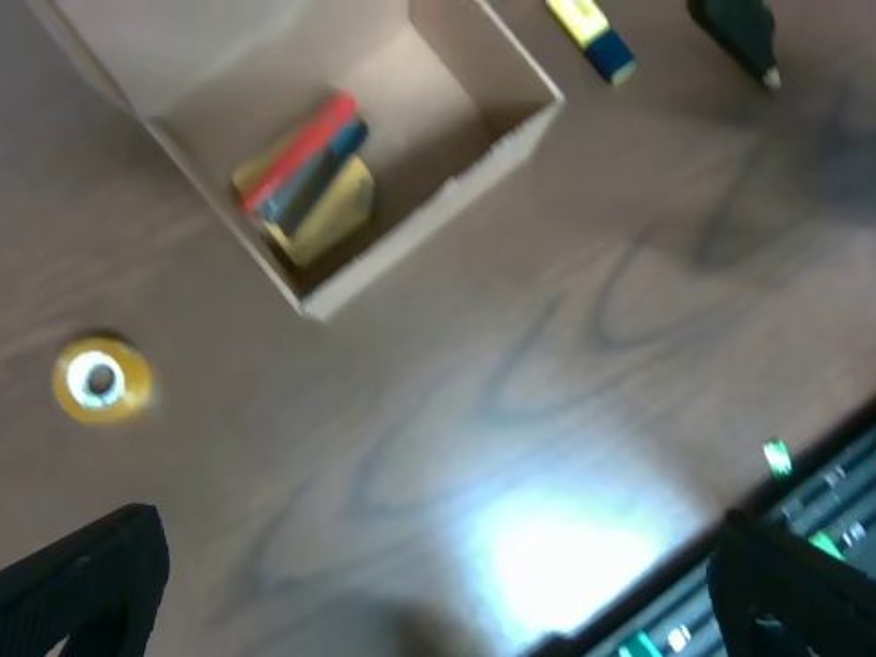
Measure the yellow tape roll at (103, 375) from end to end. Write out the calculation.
Real span ~ 5.6 cm
Edge pixels: (103, 338), (103, 422)
Span in the image = 422 - 338 = 84 px
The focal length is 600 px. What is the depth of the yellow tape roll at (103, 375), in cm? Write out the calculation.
Depth = focal length * real span / span in the image = 600 * 5.6 / 84 = 40.0 cm
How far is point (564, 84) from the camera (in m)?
0.437
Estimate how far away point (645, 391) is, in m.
0.427
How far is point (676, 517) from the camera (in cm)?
42.4
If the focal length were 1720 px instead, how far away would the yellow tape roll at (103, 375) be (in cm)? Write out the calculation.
Depth = focal length * real span / span in the image = 1720 * 5.6 / 84 = 114.7 cm
